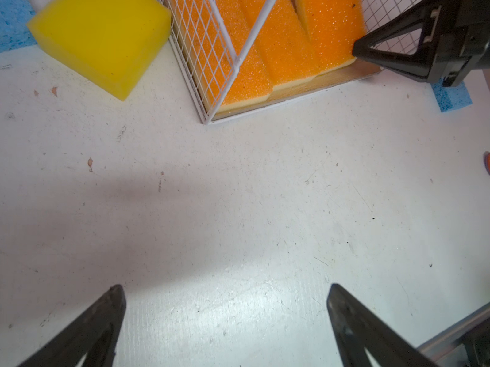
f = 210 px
Does the yellow sponge at pixel (106,37) appear somewhere other than right of the photo's centre?
[a] yes [b] no
a
Which direction, right or left, would you tug the yellow sponge at pixel (106,37) to get it nearer the middle of the image?
[a] left [b] right
b
First claim: the orange rectangular foam sponge at pixel (333,22) is not nearer the camera than the yellow sponge at pixel (106,37). Second claim: the yellow sponge at pixel (106,37) is not nearer the camera than the orange rectangular foam sponge at pixel (333,22). Which is mistaken, the second claim or the first claim?
[a] the first claim [b] the second claim
b
